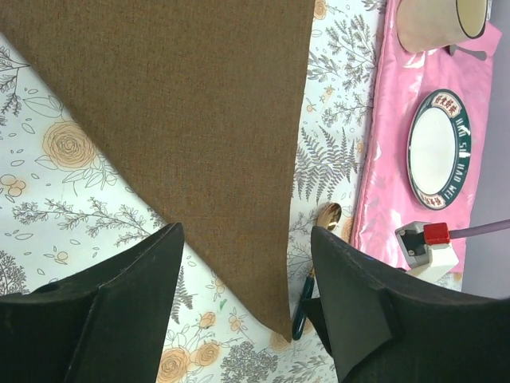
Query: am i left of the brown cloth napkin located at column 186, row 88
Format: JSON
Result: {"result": false}
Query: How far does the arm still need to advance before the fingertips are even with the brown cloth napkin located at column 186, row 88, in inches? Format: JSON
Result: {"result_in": 7.4}
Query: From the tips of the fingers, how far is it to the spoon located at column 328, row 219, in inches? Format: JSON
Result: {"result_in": 11.2}
